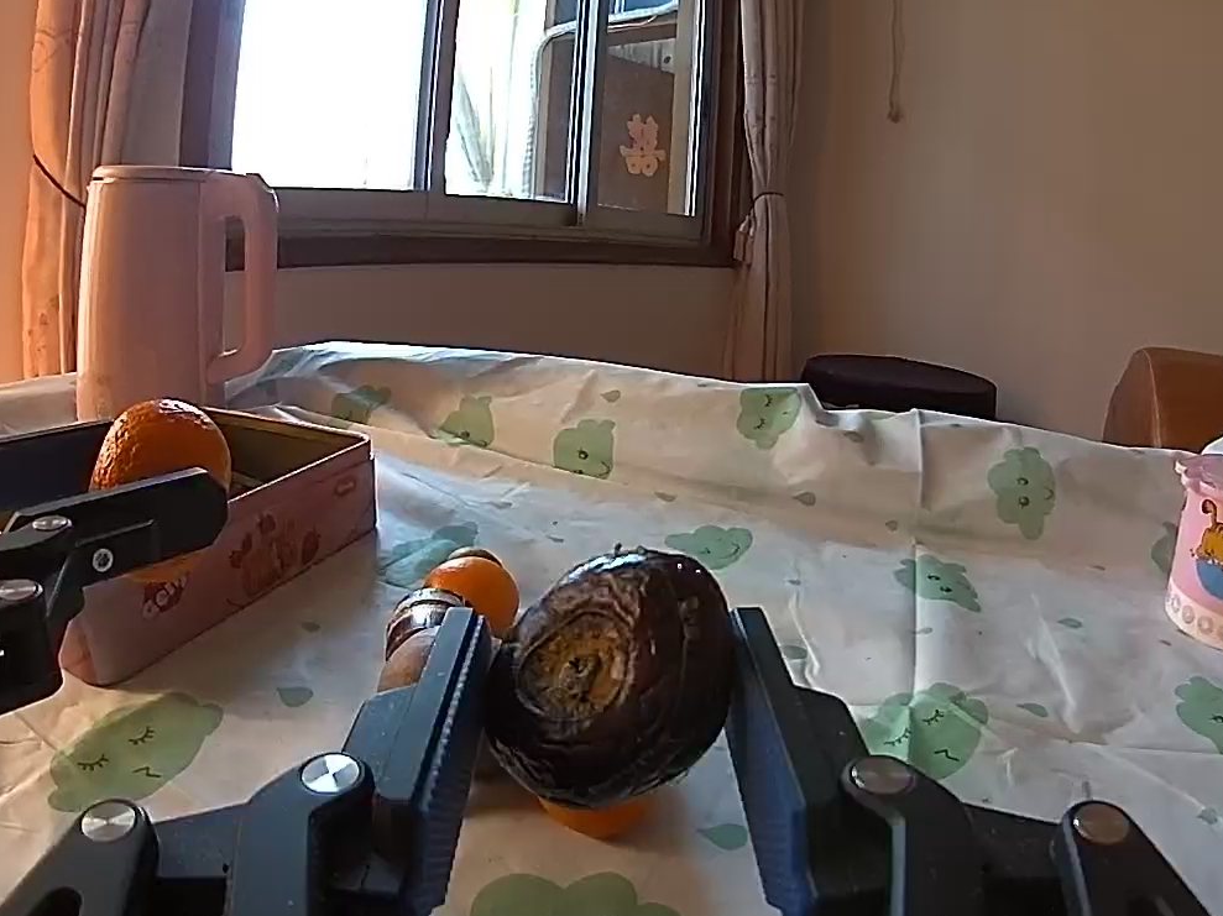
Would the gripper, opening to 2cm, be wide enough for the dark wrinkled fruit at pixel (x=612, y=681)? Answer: nope
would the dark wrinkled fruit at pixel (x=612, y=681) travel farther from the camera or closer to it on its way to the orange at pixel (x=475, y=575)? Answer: farther
